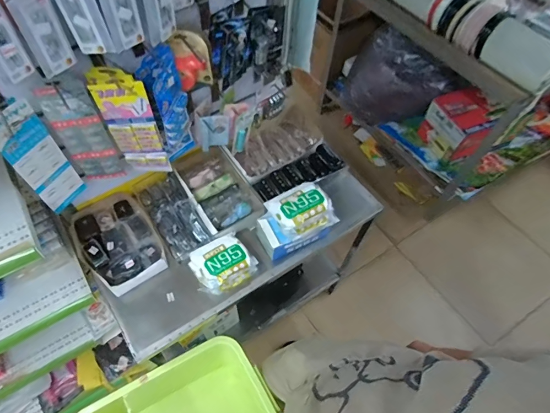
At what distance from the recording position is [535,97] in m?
1.441

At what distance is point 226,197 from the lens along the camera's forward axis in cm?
105.2

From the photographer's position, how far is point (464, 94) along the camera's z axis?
193.6cm

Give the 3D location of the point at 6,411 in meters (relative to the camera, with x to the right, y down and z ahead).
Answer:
(-1.029, 0.780, 1.203)

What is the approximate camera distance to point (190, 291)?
915mm

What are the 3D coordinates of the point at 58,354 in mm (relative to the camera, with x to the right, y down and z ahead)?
(-744, 507, 1113)

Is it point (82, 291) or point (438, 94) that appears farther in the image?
point (438, 94)

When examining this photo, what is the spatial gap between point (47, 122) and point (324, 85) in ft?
6.031

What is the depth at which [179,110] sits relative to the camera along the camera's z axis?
82.0 cm

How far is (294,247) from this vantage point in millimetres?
975

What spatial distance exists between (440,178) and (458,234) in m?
0.355

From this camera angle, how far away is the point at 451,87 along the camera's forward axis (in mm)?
1937

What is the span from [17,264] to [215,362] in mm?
749

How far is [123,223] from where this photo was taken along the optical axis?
97.3cm

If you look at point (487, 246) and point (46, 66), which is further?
point (487, 246)

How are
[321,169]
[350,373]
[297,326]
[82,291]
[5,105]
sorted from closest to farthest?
[350,373]
[5,105]
[82,291]
[321,169]
[297,326]

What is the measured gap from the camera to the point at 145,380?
0.922 meters

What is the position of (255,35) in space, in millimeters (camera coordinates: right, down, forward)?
(-47, -367, 817)

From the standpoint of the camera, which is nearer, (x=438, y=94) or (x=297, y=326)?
(x=297, y=326)

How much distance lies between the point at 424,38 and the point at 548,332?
58.99 inches

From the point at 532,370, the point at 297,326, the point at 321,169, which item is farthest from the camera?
the point at 297,326

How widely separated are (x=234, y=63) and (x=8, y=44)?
1.385ft

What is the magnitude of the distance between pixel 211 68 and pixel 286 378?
30.05 inches
